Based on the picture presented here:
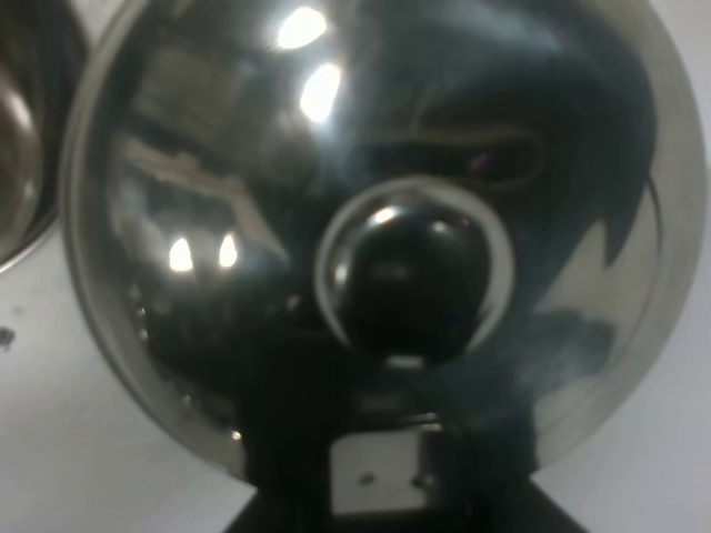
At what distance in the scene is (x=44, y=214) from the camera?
0.586 ft

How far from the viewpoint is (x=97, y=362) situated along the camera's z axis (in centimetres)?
21.1

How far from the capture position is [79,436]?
22.0cm

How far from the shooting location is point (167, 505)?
0.257 metres

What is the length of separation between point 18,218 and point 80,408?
0.070 metres

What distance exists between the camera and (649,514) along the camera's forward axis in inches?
14.95

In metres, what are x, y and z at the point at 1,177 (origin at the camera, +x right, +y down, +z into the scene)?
(-0.088, -0.023, 0.169)

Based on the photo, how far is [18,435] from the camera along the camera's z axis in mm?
207

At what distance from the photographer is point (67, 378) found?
207mm

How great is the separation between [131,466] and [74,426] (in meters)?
0.030

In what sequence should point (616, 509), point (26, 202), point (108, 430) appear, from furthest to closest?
point (616, 509)
point (108, 430)
point (26, 202)

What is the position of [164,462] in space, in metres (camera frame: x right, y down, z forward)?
(-0.070, 0.070, 0.246)

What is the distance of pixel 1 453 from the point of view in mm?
207

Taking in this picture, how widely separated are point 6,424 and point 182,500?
0.081m

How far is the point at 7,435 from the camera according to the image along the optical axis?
0.205 m

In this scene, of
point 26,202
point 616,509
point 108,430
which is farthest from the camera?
point 616,509

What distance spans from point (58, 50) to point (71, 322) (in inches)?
3.04

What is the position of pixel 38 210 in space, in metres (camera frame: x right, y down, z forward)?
(-0.083, -0.015, 0.177)

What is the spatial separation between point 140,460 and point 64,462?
0.086 feet

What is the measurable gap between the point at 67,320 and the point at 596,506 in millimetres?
303

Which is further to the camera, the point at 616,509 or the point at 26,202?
the point at 616,509

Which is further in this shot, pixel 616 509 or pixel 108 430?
pixel 616 509
